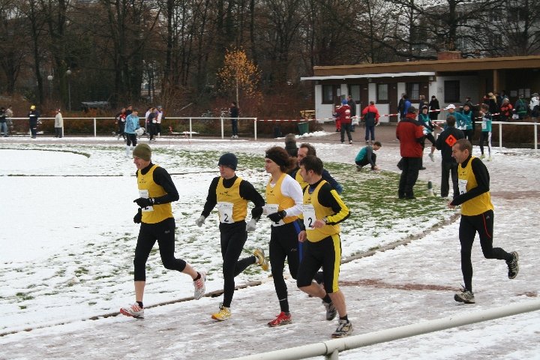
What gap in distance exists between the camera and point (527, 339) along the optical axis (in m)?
7.62

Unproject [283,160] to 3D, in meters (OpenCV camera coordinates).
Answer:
(0.13, -0.19, 8.75)

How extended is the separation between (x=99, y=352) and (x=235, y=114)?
34016 mm

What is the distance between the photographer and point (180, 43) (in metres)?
73.1

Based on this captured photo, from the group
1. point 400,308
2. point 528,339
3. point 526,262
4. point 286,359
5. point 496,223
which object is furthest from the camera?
point 496,223

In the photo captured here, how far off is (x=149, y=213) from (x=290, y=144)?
2939mm

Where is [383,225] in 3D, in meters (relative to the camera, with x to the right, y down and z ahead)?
(1.85, 0.74, 14.91)

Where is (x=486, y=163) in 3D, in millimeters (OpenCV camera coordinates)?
(6366, -496, 26906)

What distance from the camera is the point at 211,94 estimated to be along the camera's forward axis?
71125mm

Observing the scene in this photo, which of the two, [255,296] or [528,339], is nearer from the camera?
[528,339]

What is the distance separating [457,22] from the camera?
205 feet

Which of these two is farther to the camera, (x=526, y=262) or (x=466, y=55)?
(x=466, y=55)

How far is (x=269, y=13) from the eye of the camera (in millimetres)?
72625

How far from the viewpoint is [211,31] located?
69.9 m

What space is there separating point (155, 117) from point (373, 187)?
2158cm

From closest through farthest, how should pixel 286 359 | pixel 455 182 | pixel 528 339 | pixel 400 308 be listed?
pixel 286 359 → pixel 528 339 → pixel 400 308 → pixel 455 182

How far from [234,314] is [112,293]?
1807 millimetres

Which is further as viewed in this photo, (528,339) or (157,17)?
(157,17)

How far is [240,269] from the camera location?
9.12 m

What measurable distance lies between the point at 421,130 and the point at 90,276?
8.80 meters

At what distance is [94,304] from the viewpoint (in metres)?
9.72

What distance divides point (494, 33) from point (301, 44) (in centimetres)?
1821

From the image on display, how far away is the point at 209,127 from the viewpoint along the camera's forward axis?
44.3 meters
